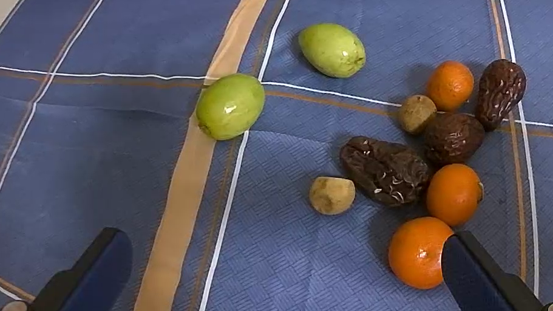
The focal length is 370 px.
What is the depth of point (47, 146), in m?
0.29
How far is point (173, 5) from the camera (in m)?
0.36
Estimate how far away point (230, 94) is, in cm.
24.5
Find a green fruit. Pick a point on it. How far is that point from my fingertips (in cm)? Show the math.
Where the fingertips would meet: pixel (282, 217), depth ≈ 13.1 cm
Green fruit: pixel (228, 106), depth ≈ 24.1 cm
Forward = object depth − fingertip depth = 24.1 − 13.1 = 11.0 cm
Right of the fingertips ≈ -3.5 cm
Down from the fingertips ≈ -4.4 cm
Distance = √(forward² + right² + down²) = √(11.0² + (-3.5)² + (-4.4)²) = 12.4 cm
